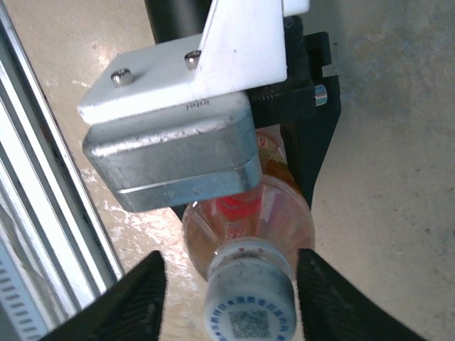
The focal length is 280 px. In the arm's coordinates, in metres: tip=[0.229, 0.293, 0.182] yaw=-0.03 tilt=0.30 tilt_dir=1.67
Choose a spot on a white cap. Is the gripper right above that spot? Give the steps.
White cap: at (248, 308)
Where the gripper would land: (231, 263)
Error right in the image ≈ 0.005 m
Error up in the image ≈ -0.011 m
Image right, in the arm's axes = (cos(yaw), sin(yaw)) = (cos(-0.03), sin(-0.03)) = (1.000, -0.030)
Image up, in the arm's axes = (-sin(yaw), cos(yaw)) = (0.030, 1.000)
Move = error right × image right + error up × image up = 0.005 × (1.000, -0.030) + (-0.011) × (0.030, 1.000) = (0.005, -0.011) m
Goal = tip + move = (0.229, 0.293) + (0.005, -0.011) = (0.234, 0.282) m
Length of the move = √(0.005² + (-0.011)²) = 0.012 m
Lined up (within 0.02 m)? 0.012 < 0.02, so yes
